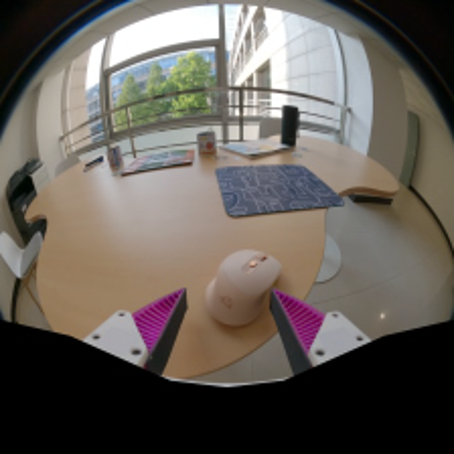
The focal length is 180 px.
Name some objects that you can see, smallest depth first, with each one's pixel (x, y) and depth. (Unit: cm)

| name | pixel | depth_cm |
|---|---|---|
| beige computer mouse | [238, 294] | 17.1 |
| dark blue mouse pad | [282, 187] | 42.1 |
| small can | [207, 142] | 60.0 |
| small can | [114, 155] | 63.0 |
| magazine | [171, 157] | 63.7 |
| magazine | [254, 148] | 66.2 |
| black cylindrical speaker | [290, 116] | 68.6 |
| white chair | [331, 264] | 115.9 |
| white chair | [268, 126] | 135.7 |

